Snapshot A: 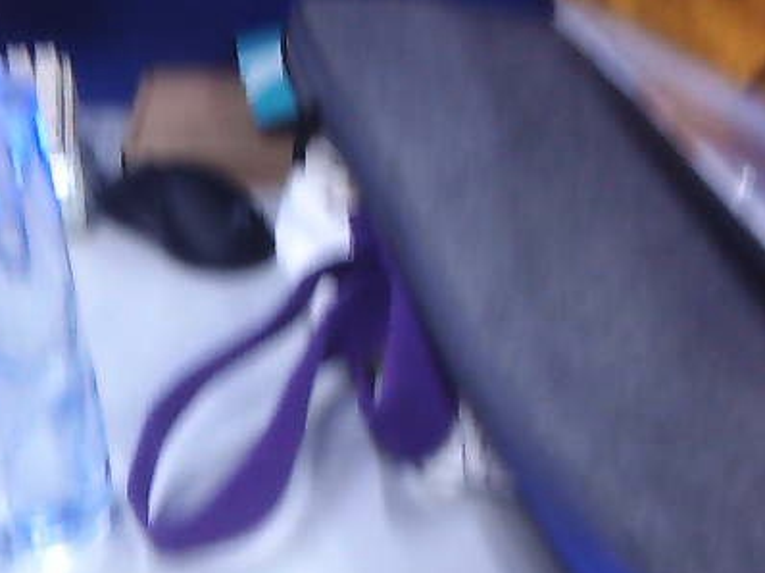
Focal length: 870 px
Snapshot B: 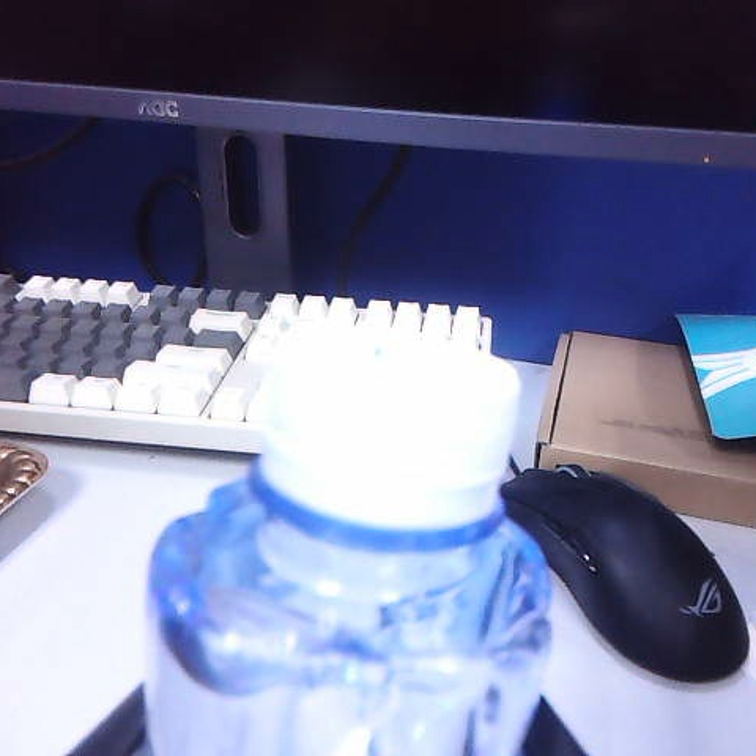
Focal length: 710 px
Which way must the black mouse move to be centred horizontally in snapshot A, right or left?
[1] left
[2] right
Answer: [2]
